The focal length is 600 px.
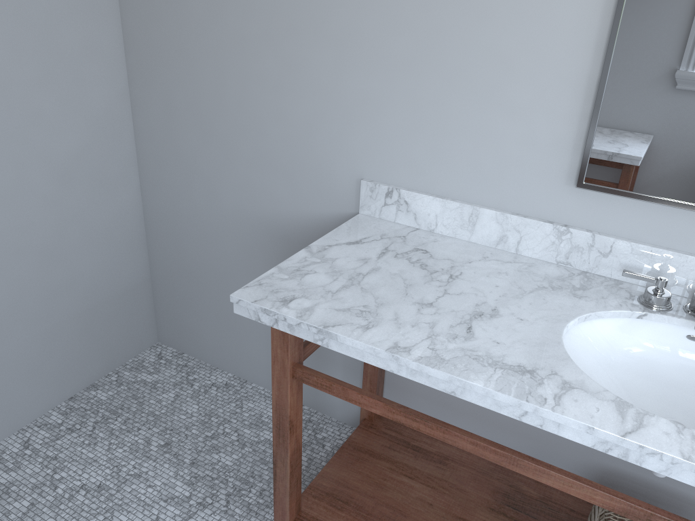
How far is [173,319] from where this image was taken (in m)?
2.60

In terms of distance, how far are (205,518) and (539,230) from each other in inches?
52.5

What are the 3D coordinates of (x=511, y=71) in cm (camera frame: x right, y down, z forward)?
(41, -48, 151)

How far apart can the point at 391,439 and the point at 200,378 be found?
3.00 ft

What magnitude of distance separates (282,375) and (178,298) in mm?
1207

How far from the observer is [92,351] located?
7.87 ft

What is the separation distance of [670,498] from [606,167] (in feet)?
3.26

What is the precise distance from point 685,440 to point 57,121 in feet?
6.50

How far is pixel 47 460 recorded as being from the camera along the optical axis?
207cm

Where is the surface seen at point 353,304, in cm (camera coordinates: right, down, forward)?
(1, 10, 139)

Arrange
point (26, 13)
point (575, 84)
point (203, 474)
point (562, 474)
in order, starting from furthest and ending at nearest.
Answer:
point (203, 474), point (26, 13), point (575, 84), point (562, 474)

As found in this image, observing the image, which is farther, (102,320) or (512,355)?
(102,320)

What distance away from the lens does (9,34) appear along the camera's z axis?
70.6 inches

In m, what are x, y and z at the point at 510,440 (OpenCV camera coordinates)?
(0.53, 0.58, 1.94)

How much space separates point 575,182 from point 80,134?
5.34ft

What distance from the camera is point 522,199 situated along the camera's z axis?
162 centimetres

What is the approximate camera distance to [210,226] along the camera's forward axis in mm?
2274

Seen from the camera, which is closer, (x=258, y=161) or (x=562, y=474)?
(x=562, y=474)

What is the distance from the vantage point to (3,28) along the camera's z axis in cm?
177

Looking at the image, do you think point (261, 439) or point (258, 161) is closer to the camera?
point (258, 161)

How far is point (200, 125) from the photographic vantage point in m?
2.11

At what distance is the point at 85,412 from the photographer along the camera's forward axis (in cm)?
229

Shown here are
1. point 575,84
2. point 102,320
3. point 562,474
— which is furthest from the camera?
point 102,320
